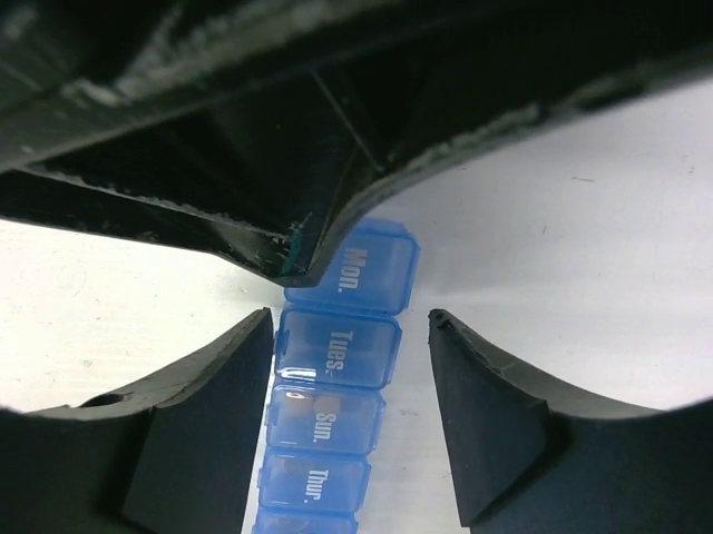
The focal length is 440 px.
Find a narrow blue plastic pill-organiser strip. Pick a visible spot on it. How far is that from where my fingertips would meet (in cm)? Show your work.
Where the fingertips would meet: at (351, 317), depth ≈ 14.9 cm
Narrow blue plastic pill-organiser strip: at (338, 338), depth ≈ 13.8 cm
Ahead = object depth - fingertip depth = 13.8 - 14.9 = -1.1 cm
Right of the fingertips ≈ -0.4 cm
Down from the fingertips ≈ 0.5 cm
Distance = √(ahead² + right² + down²) = √((-1.1)² + (-0.4)² + 0.5²) = 1.3 cm
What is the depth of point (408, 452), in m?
0.18
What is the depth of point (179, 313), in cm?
15.8
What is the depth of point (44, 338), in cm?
15.8
